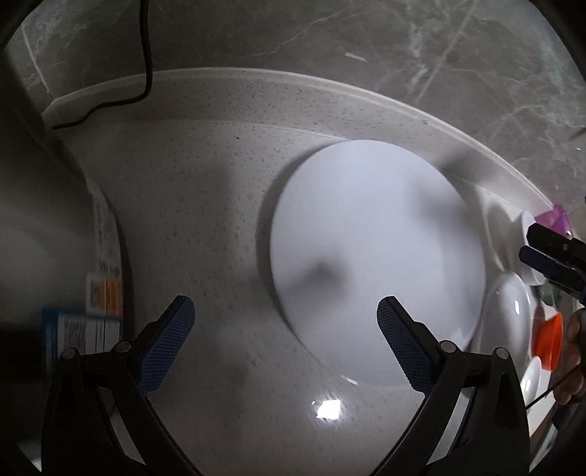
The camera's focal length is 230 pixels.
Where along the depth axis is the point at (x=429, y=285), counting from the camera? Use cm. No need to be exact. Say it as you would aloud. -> twenty-one centimetres
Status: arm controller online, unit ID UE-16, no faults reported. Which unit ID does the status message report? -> UE-16
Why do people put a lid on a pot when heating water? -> A lid traps heat and steam, so the water boils faster.
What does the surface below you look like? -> It is a smooth, grey, slightly shiny surface with a raised curved rim.
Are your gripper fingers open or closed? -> They are open.
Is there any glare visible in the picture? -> Yes, there is a small bright spot of reflected light near the bottom centre.
